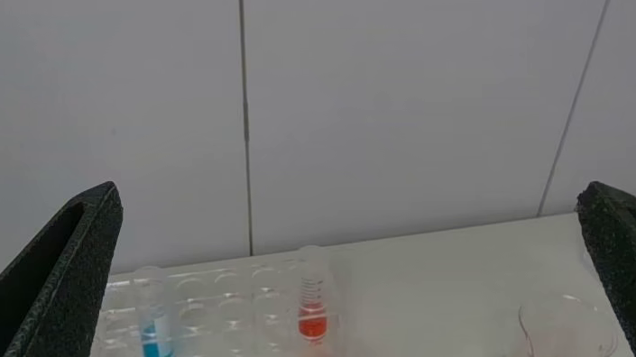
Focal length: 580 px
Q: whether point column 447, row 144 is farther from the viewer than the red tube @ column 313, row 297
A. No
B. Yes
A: B. Yes
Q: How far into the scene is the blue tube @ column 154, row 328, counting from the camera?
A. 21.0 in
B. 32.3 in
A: A. 21.0 in
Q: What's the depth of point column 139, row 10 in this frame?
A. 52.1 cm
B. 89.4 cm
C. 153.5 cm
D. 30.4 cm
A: A. 52.1 cm
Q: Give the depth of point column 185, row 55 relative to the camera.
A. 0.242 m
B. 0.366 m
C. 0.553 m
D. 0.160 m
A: C. 0.553 m
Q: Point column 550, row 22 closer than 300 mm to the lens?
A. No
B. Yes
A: A. No
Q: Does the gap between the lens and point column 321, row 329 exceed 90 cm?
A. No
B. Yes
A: A. No
